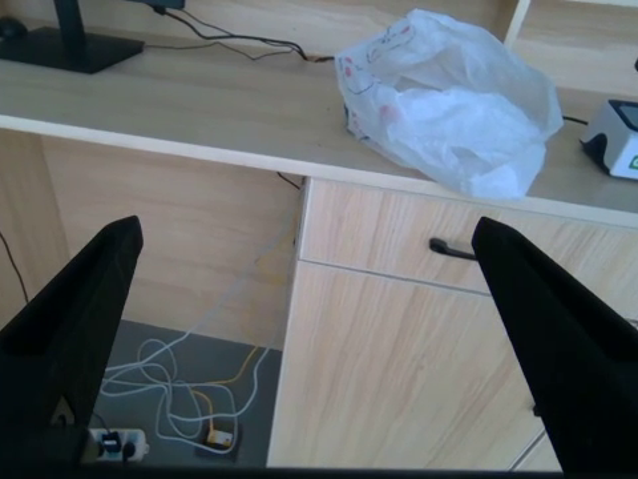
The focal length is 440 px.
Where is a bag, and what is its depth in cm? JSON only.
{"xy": [453, 99], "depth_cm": 44.3}
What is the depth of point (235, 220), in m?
1.13
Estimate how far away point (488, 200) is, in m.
0.50
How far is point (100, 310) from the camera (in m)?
0.10
